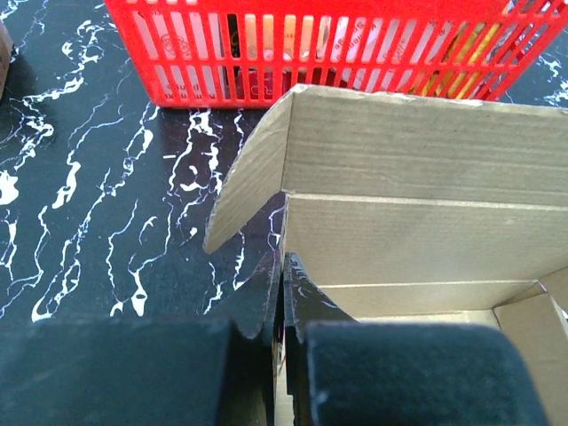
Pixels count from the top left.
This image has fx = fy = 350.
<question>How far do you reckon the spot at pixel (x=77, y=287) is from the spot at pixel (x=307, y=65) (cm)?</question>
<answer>27.0 cm</answer>
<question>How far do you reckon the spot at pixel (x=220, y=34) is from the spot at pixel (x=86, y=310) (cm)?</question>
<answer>24.5 cm</answer>
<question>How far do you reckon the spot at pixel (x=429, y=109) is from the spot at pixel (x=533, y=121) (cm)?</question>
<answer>3.8 cm</answer>
